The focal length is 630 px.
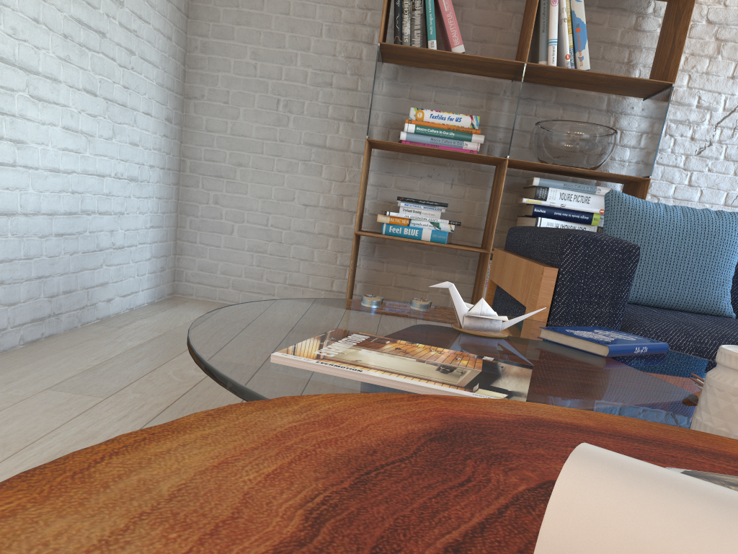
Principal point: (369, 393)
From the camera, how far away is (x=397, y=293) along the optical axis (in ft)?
11.5

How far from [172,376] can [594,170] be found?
209cm

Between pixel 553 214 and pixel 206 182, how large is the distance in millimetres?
1825

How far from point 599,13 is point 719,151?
916 mm

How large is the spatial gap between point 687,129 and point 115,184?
2.77m

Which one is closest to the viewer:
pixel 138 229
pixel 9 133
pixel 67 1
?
pixel 9 133

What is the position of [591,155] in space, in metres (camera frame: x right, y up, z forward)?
(1.03, 1.10, 2.91)

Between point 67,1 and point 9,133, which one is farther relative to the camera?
point 67,1

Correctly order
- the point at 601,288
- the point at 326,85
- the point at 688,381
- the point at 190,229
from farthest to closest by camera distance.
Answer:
the point at 190,229, the point at 326,85, the point at 601,288, the point at 688,381

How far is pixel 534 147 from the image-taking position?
3.04m

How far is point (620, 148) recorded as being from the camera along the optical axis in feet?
10.6

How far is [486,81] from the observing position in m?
3.18

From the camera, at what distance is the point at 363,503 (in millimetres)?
372

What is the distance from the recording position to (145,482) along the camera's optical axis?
0.36 meters

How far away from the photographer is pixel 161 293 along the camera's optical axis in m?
3.37

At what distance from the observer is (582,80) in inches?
115

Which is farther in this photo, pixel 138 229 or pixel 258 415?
pixel 138 229

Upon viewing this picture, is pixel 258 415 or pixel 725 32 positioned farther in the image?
pixel 725 32

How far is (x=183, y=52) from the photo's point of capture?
3.18 m

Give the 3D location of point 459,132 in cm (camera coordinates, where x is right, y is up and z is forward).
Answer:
(42, 122, 293)

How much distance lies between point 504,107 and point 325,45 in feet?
3.16

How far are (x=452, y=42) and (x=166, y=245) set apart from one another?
1738mm

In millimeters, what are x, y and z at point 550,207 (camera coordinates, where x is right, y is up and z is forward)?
(857, 883, 2972)
